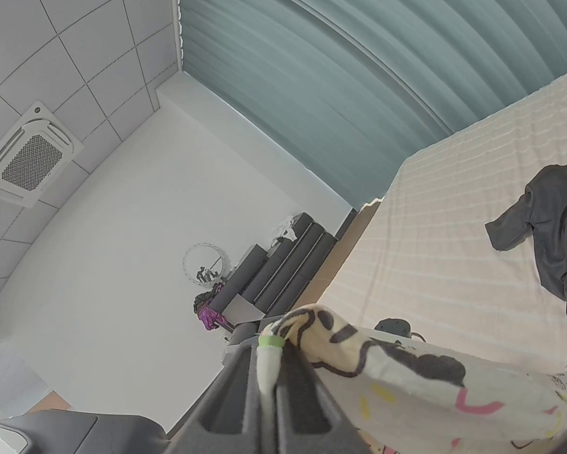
Say the depth of point (262, 156).
A) 0.91 m
B) 1.60 m
C) 2.81 m
C) 2.81 m

Quick one: depth of point (441, 41)?
A) 0.59 m
B) 0.34 m
C) 1.01 m
C) 1.01 m

How much distance separates the camera from point (395, 109)?
A) 1.59 m
B) 1.01 m
C) 2.49 m
A) 1.59 m

Estimate the camera's range to point (306, 57).
A) 0.94 m
B) 1.64 m
B) 1.64 m

quick check: point (263, 102) or point (232, 202) closer to cam?
A) point (232, 202)
B) point (263, 102)
B) point (263, 102)

Compute the norm of the vector from point (234, 154) to point (262, 156).
A) 0.33 m
B) 0.51 m
A) 0.33 m

How far does the camera sit from point (234, 154)?
A) 4.53 m
B) 2.76 m
B) 2.76 m

